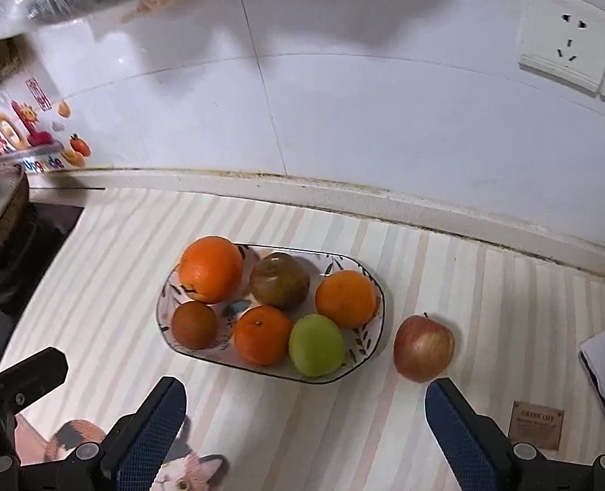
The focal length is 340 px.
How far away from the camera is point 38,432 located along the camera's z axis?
0.325 m

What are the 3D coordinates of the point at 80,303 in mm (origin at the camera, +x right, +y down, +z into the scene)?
(-358, 82, 452)

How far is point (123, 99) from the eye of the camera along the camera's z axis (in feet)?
1.396

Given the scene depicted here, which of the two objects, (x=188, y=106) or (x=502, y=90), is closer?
(x=502, y=90)

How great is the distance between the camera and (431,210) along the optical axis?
1.352ft

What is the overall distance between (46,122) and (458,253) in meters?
0.784

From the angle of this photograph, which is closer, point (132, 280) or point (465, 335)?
point (465, 335)

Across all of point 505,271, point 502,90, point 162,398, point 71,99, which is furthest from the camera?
point 71,99

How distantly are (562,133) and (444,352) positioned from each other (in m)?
0.262

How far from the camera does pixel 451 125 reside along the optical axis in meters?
0.317

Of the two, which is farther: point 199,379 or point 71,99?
point 71,99

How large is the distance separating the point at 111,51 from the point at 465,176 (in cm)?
48.8

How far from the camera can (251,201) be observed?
51.6cm

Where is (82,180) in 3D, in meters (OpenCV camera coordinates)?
(-0.490, -0.163, 0.632)

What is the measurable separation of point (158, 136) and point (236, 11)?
262 mm

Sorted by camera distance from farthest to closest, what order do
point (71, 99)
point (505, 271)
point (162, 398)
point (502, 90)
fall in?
point (71, 99) > point (505, 271) > point (502, 90) > point (162, 398)

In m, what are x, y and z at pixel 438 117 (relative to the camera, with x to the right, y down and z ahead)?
(0.141, -0.138, 0.316)

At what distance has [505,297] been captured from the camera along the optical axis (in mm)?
360

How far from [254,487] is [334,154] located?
1.293 ft

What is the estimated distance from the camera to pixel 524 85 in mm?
242

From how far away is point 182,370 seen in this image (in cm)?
36.5

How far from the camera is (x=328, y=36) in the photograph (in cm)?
28.4

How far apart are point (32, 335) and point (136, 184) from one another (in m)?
0.343
